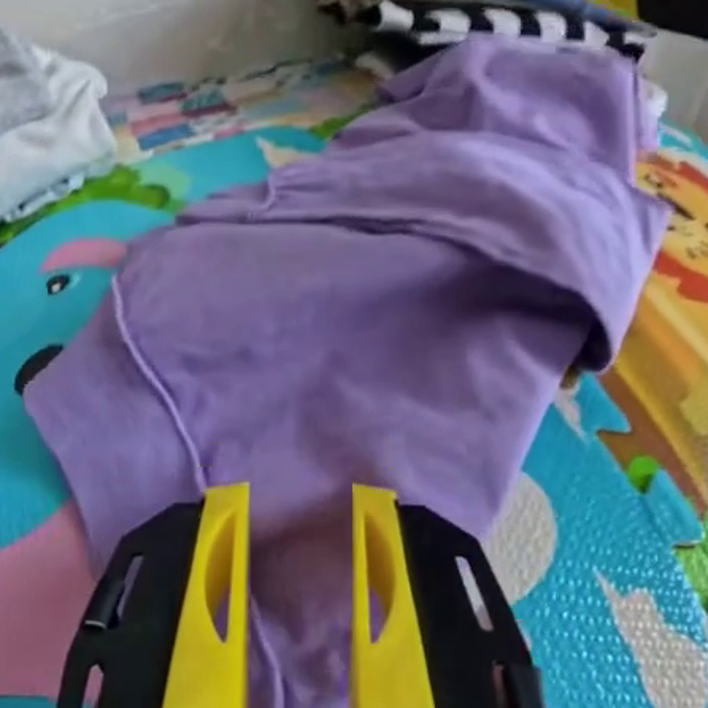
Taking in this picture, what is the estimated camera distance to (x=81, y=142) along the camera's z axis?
455 millimetres

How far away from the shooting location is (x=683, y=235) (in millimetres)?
488

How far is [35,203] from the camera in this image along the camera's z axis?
485 millimetres

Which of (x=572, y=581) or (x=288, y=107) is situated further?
(x=288, y=107)

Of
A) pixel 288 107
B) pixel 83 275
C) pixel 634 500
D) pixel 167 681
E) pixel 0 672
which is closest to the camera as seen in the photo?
pixel 167 681

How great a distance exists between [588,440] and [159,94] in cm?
94.0

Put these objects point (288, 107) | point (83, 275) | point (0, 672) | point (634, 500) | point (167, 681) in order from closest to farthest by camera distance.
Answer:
point (167, 681), point (0, 672), point (634, 500), point (83, 275), point (288, 107)

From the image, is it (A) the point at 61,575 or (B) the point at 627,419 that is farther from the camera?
(B) the point at 627,419

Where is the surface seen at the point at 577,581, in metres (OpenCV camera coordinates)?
(0.132, 0.121, 0.216)

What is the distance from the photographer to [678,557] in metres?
0.225

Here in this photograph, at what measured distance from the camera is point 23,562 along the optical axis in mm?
207

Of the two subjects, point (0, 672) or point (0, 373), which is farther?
point (0, 373)

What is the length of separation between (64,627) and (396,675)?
0.230 m

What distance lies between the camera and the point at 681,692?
16.8 cm

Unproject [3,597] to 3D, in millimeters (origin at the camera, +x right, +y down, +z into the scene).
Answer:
(-214, 134, 190)

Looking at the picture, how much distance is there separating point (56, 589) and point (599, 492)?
1.124 ft

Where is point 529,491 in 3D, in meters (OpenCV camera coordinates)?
(0.109, 0.078, 0.255)

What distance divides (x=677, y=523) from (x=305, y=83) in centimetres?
88.7

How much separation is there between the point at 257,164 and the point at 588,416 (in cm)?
45.9

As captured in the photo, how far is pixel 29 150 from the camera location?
1.420 feet

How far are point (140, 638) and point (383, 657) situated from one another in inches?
1.76

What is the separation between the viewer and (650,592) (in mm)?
210

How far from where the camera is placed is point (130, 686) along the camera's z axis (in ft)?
0.175
